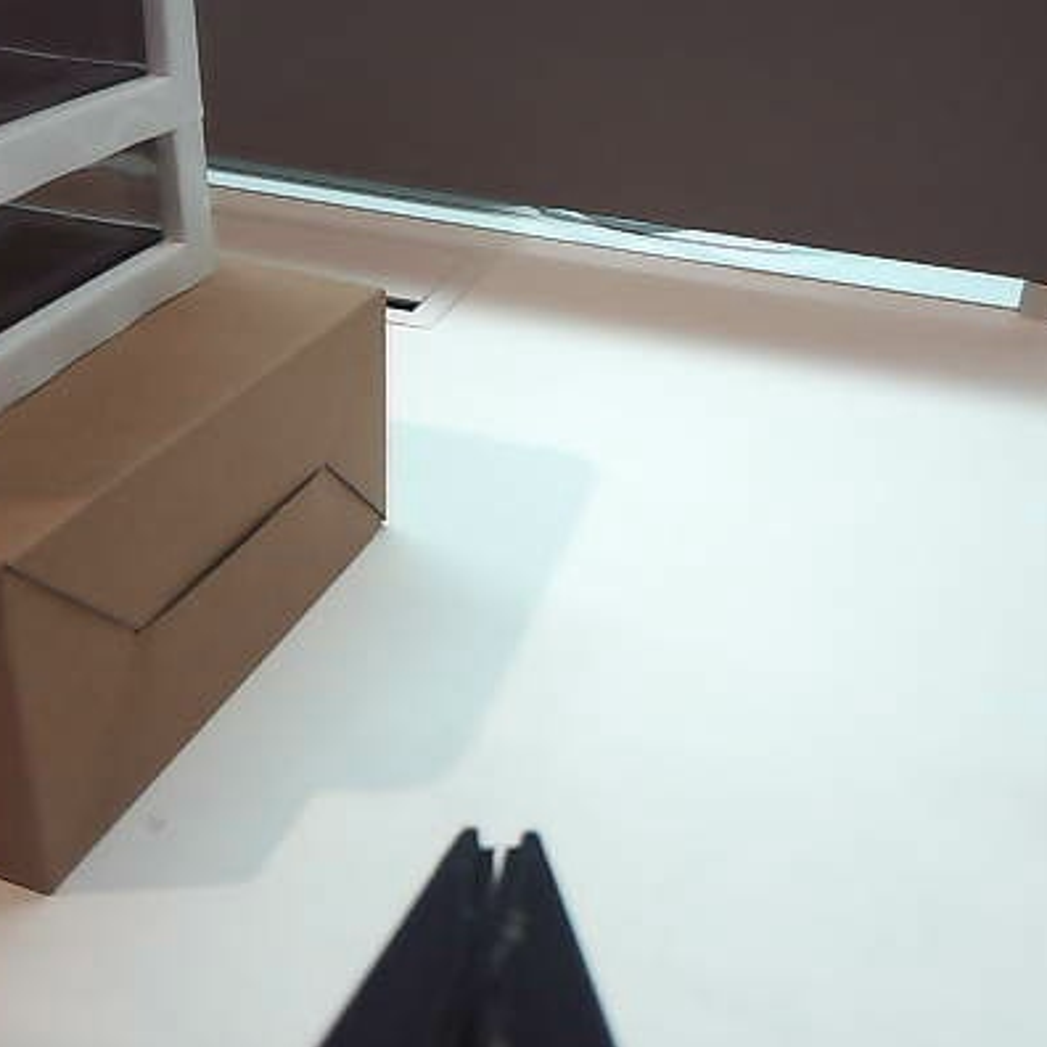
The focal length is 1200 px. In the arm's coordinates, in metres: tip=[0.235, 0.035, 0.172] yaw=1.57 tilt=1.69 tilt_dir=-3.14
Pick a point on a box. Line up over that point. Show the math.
Box: pixel (75, 577)
Going straight down, the gripper lands: below the picture
Error right in the picture: about -0.103 m
Error up in the picture: about 0.152 m
Picture right, in the arm's axes = (cos(yaw), sin(yaw)) = (cos(1.57), sin(1.57)) = (0.001, 1.000)
Picture up, in the arm's axes = (-sin(yaw), cos(yaw)) = (-1.000, 0.001)
Move = error right * picture right + error up * picture up = -0.103 * (0.001, 1.000) + 0.152 * (-1.000, 0.001) = (-0.152, -0.103) m
New position = tip + move = (0.235, 0.035) + (-0.152, -0.103) = (0.083, -0.068) m
Distance to move = sqrt((-0.152)^2 + (-0.103)^2) = 0.184 m
Lined up before moving (within 0.02 m)? 0.184 >= 0.02, so no
